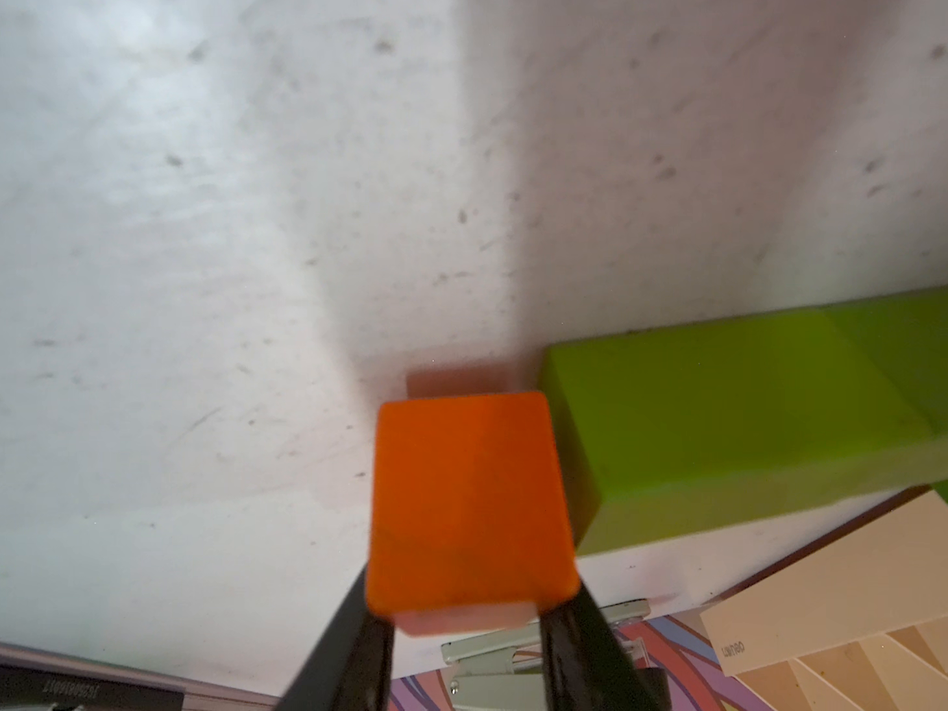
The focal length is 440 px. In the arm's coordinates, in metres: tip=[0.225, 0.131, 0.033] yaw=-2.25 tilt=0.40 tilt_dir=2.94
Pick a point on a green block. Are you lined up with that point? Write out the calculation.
Green block: pixel (721, 423)
Where the gripper would land: (457, 451)
Offset right in the picture ≈ 0.042 m
Offset up in the picture ≈ 0.038 m
Picture right, in the arm's axes = (cos(yaw), sin(yaw)) = (cos(-2.25), sin(-2.25)) = (-0.628, -0.778)
Picture up, in the arm's axes = (-sin(yaw), cos(yaw)) = (0.778, -0.628)
Move = offset right · picture right + offset up · picture up = 0.042 · (-0.628, -0.778) + 0.038 · (0.778, -0.628) = (0.003, -0.057) m
Goal = tip + move = (0.225, 0.131) + (0.003, -0.057) = (0.228, 0.074) m
Length of the move = √(0.003² + (-0.057)²) = 0.057 m
Lined up (within 0.02 m)? 0.057 ≥ 0.02, so no
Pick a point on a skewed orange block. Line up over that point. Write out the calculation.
Skewed orange block: pixel (470, 547)
Where the gripper would land: (457, 451)
Offset right in the picture ≈ -0.003 m
Offset up in the picture ≈ 0.032 m, ignoring height (the point only appears below the landing spot because of the viewpoint)
Picture right, in the arm's axes = (cos(yaw), sin(yaw)) = (cos(-2.25), sin(-2.25)) = (-0.628, -0.778)
Picture up, in the arm's axes = (-sin(yaw), cos(yaw)) = (0.778, -0.628)
Move = offset right · picture right + offset up · picture up = -0.003 · (-0.628, -0.778) + 0.032 · (0.778, -0.628) = (0.027, -0.018) m
Goal = tip + move = (0.225, 0.131) + (0.027, -0.018) = (0.252, 0.113) m
Length of the move = √(0.027² + (-0.018)²) = 0.032 m
Lined up to begin with (within 0.02 m)? 0.032 ≥ 0.02, so no
